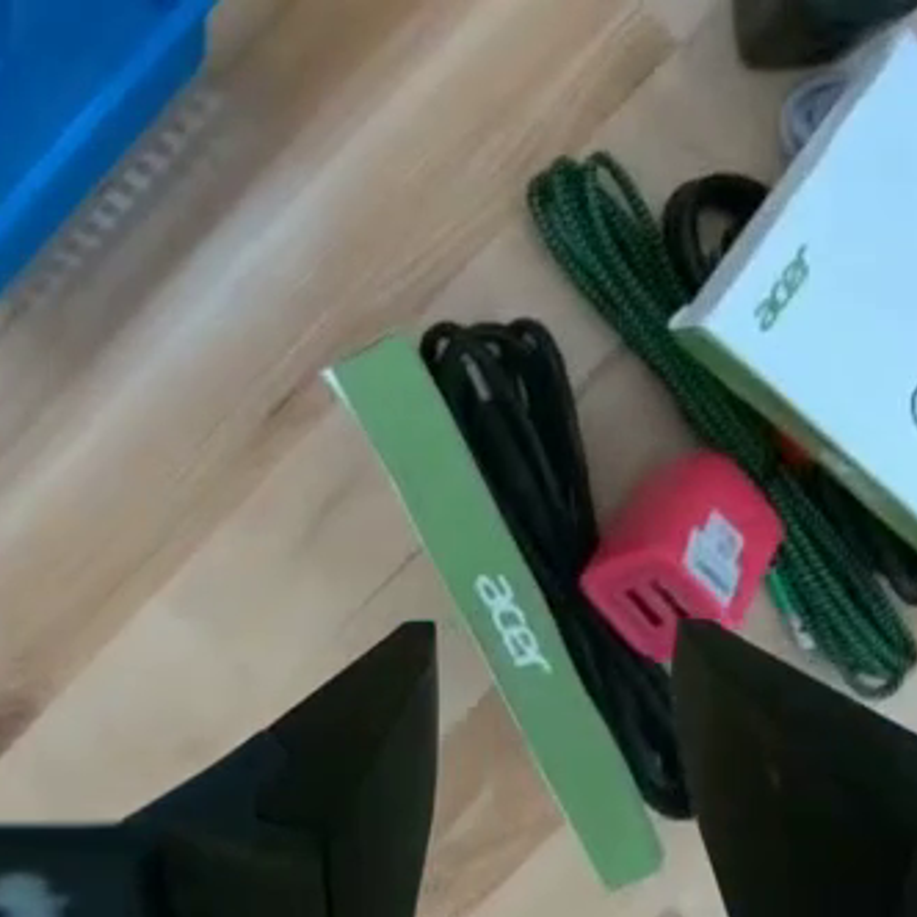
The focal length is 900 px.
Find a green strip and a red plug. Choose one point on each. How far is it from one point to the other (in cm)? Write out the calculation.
Green strip: at (382, 385), depth: about 15.9 cm
Red plug: at (689, 542), depth: about 21.0 cm
Offset across the image: about 7.3 cm
Depth offset = 21.0 - 15.9 = 5.1 cm
Distance = sqrt(offset across the image^2 + depth offset^2) = sqrt(7.3^2 + 5.1^2) = 8.9 cm
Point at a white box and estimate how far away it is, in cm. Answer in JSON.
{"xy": [849, 266], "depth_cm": 20.1}
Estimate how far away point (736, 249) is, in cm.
20.4
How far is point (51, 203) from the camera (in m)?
0.199
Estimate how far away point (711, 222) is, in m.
0.232
